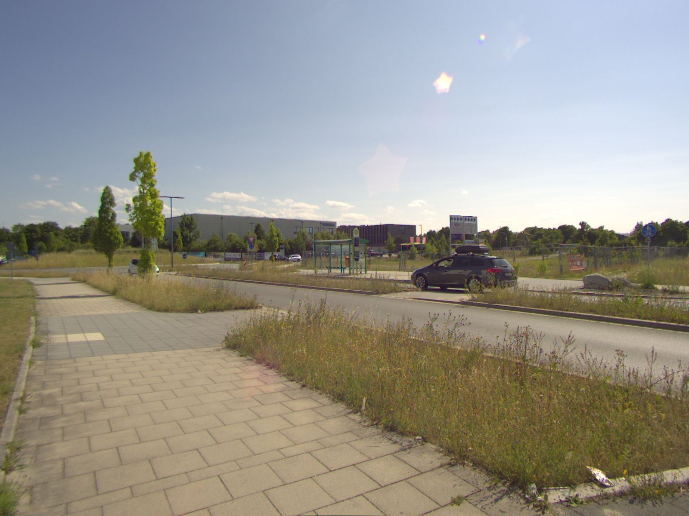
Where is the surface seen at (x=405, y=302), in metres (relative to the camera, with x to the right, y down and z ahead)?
(1.81, 1.28, 12.60)

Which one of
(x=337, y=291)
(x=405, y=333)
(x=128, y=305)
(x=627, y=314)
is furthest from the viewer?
(x=337, y=291)

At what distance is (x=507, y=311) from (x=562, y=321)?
162 centimetres

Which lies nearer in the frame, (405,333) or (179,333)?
(405,333)

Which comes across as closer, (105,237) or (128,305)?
(128,305)

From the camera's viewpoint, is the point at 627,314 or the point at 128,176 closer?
the point at 627,314

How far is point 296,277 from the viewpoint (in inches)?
833

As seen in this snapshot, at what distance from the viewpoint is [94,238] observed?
2711 cm

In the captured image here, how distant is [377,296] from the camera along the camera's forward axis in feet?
48.5

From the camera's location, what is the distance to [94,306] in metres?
12.5

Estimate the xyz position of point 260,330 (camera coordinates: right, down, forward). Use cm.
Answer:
(-142, 118, 715)

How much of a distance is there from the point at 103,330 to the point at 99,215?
2206 centimetres

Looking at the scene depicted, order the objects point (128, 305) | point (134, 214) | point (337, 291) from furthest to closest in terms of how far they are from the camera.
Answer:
1. point (134, 214)
2. point (337, 291)
3. point (128, 305)

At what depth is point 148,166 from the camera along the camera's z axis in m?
18.7

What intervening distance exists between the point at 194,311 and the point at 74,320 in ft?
9.36

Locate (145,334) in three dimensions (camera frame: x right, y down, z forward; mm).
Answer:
(-3888, 1445, 8230)

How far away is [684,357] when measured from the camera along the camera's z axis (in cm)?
615

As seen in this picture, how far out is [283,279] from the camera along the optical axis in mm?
21982

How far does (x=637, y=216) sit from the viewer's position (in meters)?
20.6

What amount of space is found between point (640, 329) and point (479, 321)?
292cm

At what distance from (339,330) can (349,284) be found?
1023 centimetres

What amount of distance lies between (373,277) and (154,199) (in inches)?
403

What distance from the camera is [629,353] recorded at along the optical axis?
21.2 feet
